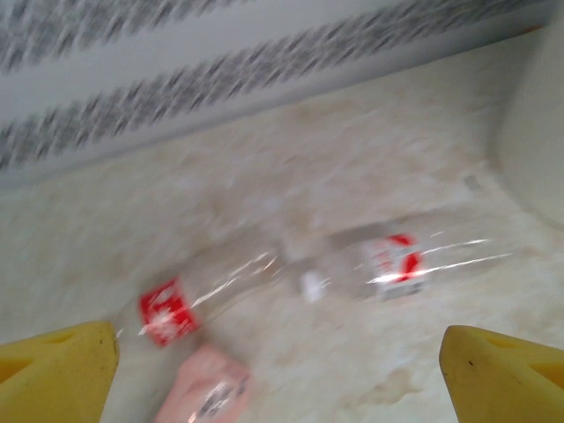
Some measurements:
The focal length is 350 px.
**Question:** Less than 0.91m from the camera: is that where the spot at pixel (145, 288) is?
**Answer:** yes

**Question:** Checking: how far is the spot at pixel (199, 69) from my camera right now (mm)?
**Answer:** around 480mm

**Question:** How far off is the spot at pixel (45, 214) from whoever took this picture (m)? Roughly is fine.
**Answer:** around 0.51m

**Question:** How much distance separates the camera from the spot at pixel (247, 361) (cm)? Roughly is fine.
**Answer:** around 37cm

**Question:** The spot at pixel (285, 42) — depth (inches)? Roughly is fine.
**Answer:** around 19in

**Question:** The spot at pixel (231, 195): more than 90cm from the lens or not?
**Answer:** no

